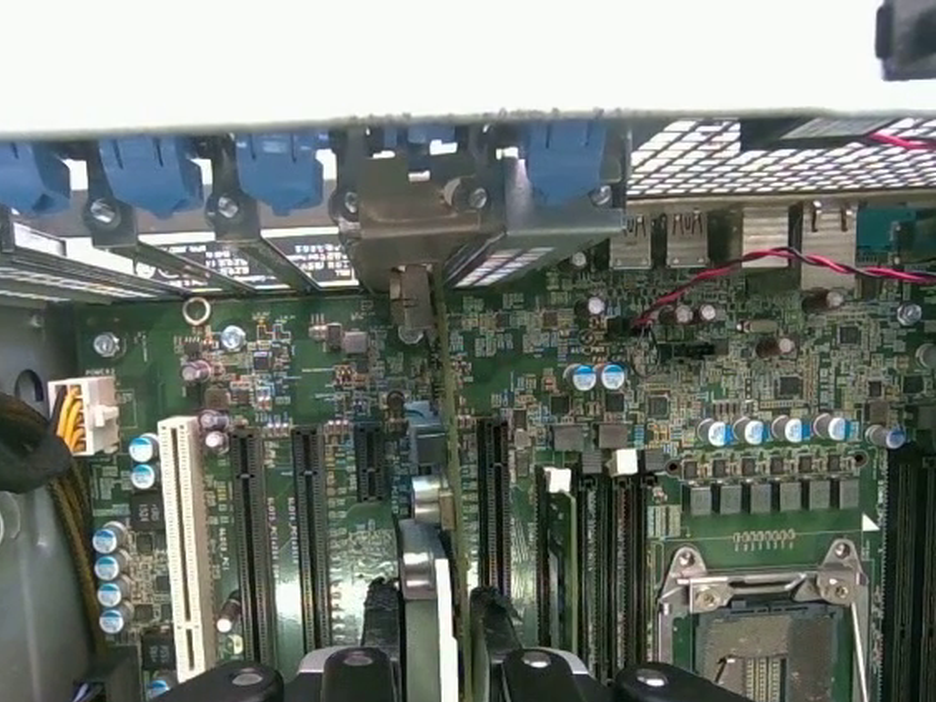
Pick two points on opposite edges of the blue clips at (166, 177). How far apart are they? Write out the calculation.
Actual size ≈ 1.4 cm
Endpoints: (105, 177), (201, 177)
Size in the image = 201 - 105 = 96 px
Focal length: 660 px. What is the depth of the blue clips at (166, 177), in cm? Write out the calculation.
Distance = focal length × actual size / size in the image = 660 × 1.4 / 96 = 9.6 cm
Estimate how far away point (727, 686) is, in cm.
22.9
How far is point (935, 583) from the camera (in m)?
0.229
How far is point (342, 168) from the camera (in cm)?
10.3
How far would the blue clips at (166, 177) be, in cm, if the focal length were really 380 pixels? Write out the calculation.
Distance = focal length × actual size / size in the image = 380 × 1.4 / 96 = 5.5 cm
